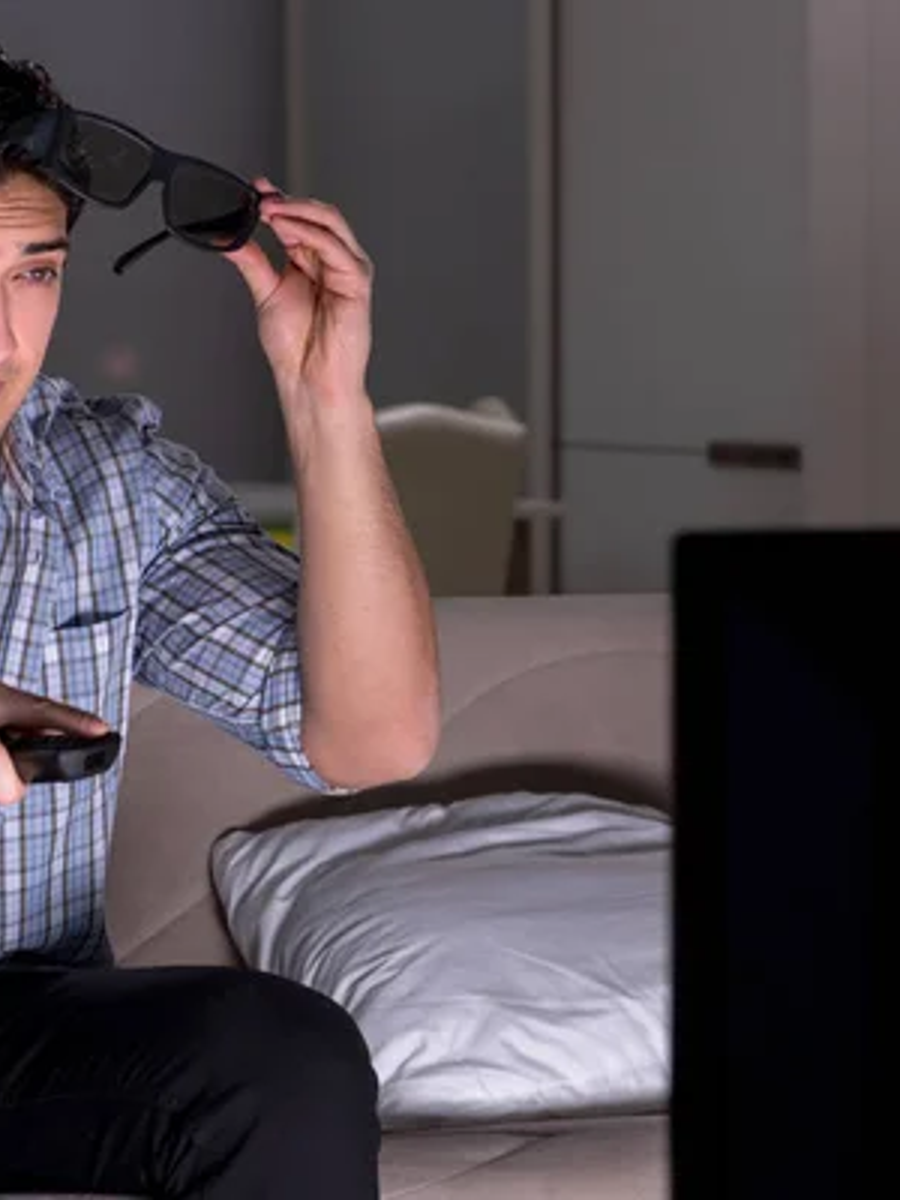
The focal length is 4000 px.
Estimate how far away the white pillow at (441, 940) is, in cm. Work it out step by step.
Opposite edges: (212, 888), (671, 888)
True span ≈ 32.6 cm
Span in the image = 671 - 212 = 459 px
Depth = focal length × true span / span in the image = 4000 × 32.6 / 459 = 284.1 cm
